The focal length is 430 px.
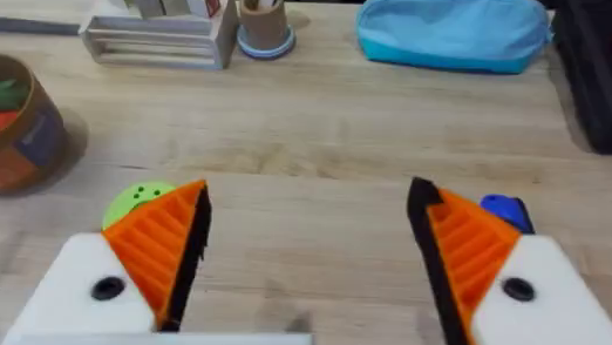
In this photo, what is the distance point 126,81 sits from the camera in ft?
1.88

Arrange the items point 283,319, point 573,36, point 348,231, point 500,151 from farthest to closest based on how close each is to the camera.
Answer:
point 573,36 → point 500,151 → point 348,231 → point 283,319

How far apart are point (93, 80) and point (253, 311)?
0.39 metres

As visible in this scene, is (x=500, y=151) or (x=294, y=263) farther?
(x=500, y=151)

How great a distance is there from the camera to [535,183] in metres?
0.48

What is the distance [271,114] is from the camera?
0.54m

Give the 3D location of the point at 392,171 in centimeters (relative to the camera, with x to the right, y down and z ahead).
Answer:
(9.8, -0.1, 48.8)

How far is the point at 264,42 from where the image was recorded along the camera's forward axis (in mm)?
571

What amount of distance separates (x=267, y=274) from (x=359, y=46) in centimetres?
34.6

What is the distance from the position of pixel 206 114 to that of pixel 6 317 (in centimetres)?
29.8

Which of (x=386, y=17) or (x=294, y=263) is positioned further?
(x=386, y=17)

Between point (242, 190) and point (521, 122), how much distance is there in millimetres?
344

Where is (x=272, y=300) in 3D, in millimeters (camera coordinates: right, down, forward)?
(-32, 124, 411)

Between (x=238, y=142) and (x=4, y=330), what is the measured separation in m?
0.30

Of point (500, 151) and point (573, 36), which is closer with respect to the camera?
point (500, 151)

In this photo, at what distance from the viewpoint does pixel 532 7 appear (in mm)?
500

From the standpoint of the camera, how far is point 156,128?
1.733ft

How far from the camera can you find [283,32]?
573 mm

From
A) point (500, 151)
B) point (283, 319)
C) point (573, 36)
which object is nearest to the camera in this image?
point (283, 319)

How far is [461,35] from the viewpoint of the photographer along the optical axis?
0.53 m

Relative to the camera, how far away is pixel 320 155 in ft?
1.65

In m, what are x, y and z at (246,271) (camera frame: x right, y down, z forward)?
(-0.059, 0.099, 0.428)

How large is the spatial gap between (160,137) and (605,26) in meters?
0.56
